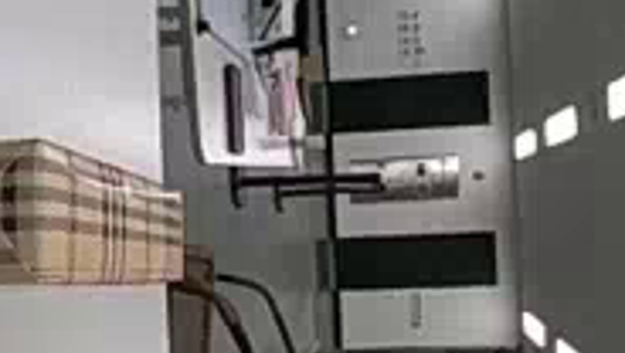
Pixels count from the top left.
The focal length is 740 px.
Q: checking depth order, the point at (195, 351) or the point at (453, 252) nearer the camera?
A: the point at (195, 351)
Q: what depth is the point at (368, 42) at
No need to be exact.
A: 968 centimetres
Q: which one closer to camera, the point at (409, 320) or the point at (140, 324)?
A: the point at (140, 324)
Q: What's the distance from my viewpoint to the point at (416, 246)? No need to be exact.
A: 992 centimetres
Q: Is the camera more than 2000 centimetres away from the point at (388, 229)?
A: no
